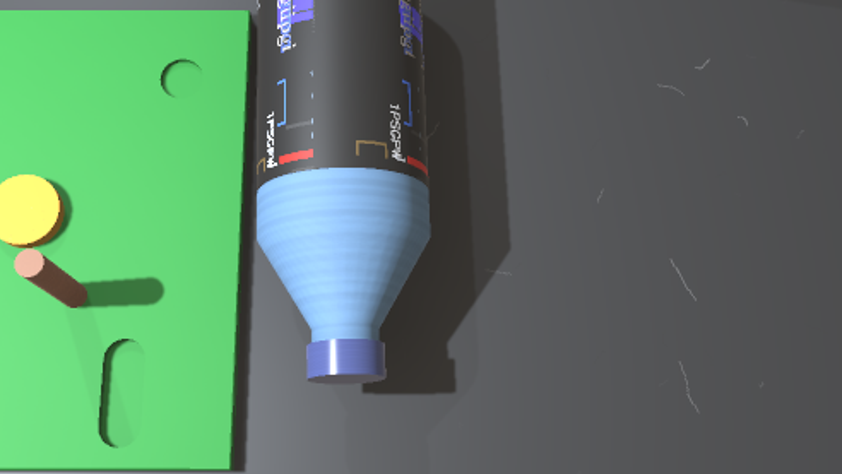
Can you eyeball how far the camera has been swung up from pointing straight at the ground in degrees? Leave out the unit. 15
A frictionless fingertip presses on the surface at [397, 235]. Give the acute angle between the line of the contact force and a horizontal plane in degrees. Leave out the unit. 39
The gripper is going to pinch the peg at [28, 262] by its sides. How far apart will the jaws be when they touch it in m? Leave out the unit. 0.011
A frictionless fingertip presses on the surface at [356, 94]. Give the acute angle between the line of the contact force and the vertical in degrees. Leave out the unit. 12
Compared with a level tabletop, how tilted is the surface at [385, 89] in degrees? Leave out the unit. 33
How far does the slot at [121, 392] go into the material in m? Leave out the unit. 0.005
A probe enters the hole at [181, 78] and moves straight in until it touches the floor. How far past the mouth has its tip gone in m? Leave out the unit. 0.003
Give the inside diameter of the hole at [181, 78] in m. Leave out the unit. 0.019
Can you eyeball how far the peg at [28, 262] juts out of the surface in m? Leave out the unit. 0.058
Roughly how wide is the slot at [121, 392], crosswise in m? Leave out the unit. 0.017
